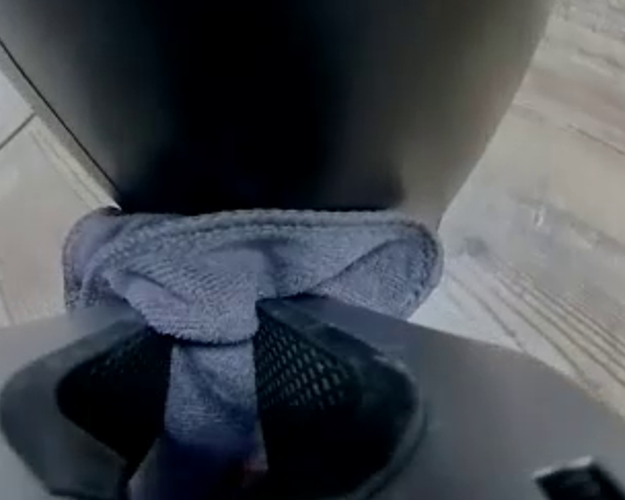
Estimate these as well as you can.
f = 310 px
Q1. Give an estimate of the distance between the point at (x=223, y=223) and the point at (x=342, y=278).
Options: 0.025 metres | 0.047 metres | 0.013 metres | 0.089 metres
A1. 0.047 metres

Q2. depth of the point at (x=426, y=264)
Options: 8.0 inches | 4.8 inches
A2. 4.8 inches

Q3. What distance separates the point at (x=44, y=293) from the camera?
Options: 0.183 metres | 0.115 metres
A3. 0.183 metres

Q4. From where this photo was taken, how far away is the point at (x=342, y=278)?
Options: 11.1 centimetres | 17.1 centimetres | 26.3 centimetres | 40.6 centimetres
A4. 11.1 centimetres

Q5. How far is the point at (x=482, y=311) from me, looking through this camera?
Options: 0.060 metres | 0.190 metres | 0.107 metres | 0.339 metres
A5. 0.190 metres

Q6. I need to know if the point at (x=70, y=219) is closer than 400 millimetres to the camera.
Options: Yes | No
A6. Yes

